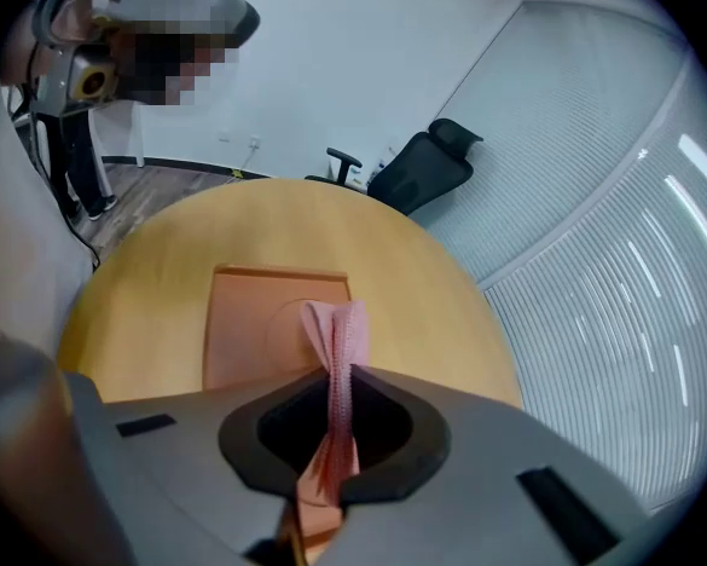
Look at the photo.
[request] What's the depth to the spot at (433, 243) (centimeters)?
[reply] 61.1
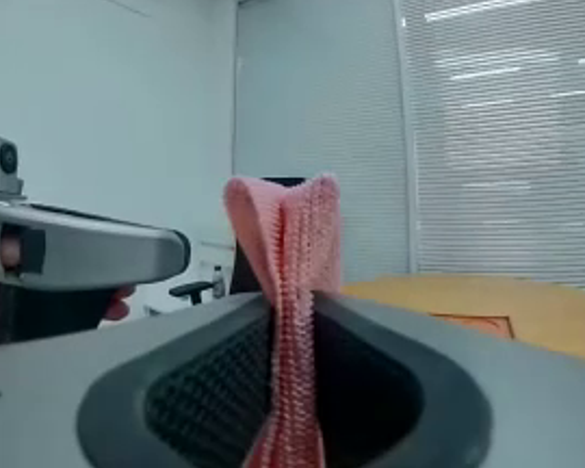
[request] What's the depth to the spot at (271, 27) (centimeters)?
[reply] 180.7
